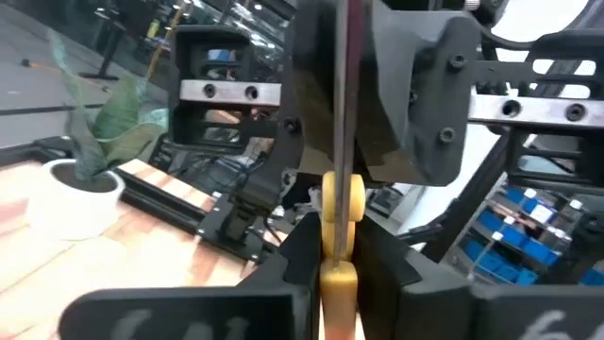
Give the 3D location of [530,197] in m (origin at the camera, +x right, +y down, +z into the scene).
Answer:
(3.238, 0.352, 4.337)

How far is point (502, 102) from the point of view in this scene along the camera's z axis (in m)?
0.12

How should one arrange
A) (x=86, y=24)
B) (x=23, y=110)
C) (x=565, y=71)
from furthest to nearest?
(x=86, y=24)
(x=23, y=110)
(x=565, y=71)

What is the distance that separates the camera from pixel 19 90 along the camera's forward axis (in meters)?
2.79

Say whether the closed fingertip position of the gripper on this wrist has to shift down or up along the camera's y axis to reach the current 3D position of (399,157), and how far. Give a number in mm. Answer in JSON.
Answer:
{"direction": "up", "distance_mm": 24}

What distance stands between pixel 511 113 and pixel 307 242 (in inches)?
3.86

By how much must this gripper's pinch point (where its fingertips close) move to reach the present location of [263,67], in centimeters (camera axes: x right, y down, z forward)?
(-3.0, -7.0, 3.8)

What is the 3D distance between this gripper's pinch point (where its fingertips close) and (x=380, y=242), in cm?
3.1

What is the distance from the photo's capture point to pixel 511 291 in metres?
0.03

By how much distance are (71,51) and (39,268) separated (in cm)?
490.9

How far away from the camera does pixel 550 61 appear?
124 mm

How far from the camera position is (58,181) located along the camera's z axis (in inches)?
15.51

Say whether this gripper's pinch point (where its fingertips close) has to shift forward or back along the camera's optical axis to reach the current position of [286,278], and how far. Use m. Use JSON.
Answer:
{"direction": "back", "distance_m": 0.048}

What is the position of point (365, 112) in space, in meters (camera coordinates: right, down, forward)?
(0.014, -0.014, 0.069)

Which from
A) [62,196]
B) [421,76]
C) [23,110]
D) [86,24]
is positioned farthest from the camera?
[86,24]

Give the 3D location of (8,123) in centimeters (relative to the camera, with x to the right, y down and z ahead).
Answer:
(-222.1, -37.5, 227.2)

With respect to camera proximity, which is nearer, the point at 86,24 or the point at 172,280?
the point at 172,280

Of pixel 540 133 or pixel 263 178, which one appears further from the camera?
pixel 263 178

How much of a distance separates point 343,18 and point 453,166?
0.238ft

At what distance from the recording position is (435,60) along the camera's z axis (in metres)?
0.10

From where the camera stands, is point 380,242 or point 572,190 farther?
point 572,190

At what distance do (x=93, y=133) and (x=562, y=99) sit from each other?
1.516 ft

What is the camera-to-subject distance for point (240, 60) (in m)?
0.15

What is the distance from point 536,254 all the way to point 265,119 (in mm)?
5107

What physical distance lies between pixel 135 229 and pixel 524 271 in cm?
515.1

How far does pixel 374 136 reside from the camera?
0.08 m

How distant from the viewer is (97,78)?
3.95 metres
